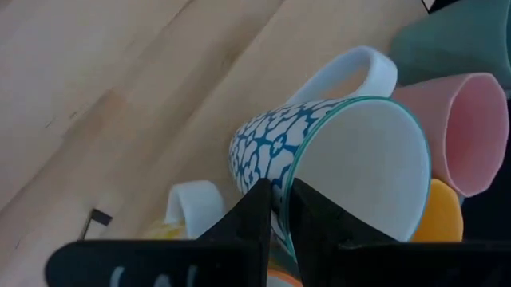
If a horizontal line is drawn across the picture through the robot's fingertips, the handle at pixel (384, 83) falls above it.
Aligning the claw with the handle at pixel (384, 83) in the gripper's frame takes 4.9 cm right and 4.2 cm up.
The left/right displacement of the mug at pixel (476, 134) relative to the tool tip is 17.0 cm right.
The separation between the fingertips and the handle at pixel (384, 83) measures 6.9 cm.
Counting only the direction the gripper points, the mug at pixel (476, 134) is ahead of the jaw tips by 10.6 cm.
